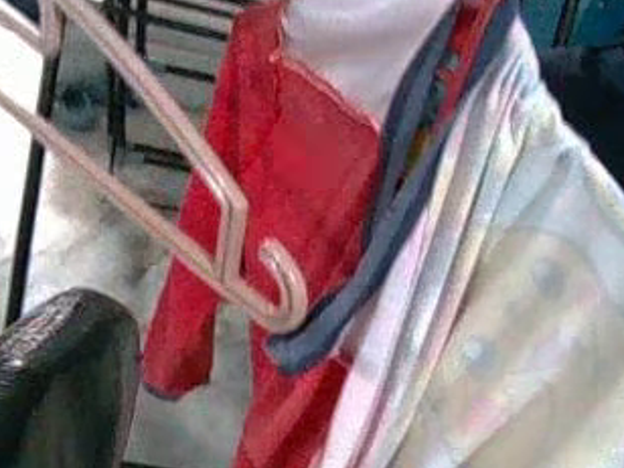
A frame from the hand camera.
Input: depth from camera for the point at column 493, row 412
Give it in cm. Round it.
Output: Approximately 35 centimetres
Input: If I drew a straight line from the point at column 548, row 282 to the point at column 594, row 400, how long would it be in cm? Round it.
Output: Approximately 5 centimetres
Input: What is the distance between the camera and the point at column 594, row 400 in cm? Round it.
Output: Approximately 32 centimetres
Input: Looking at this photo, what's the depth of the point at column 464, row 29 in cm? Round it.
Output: Approximately 33 centimetres
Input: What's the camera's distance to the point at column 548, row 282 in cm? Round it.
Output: Approximately 34 centimetres
